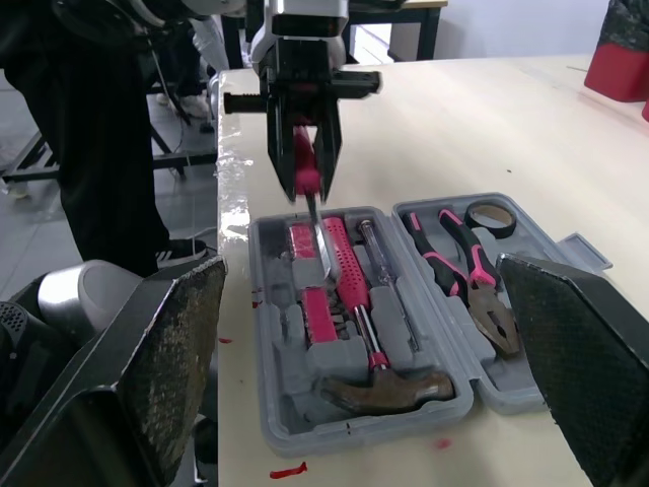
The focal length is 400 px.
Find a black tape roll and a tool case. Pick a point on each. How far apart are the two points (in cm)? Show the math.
Black tape roll: pixel (481, 212), depth ≈ 35.6 cm
Tool case: pixel (302, 423), depth ≈ 21.6 cm
Offset in the image plane ≈ 19.8 cm
Depth offset = 35.6 - 21.6 = 14.0 cm
Straight-line distance = sqrt(offset in the image plane^2 + depth offset^2) = sqrt(19.8^2 + 14.0^2) = 24.2 cm
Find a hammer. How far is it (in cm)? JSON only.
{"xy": [390, 395], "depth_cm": 22.2}
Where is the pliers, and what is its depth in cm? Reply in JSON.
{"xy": [477, 289], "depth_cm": 28.2}
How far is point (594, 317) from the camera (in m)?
0.07
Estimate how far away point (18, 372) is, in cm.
27.6
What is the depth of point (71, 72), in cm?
79.8
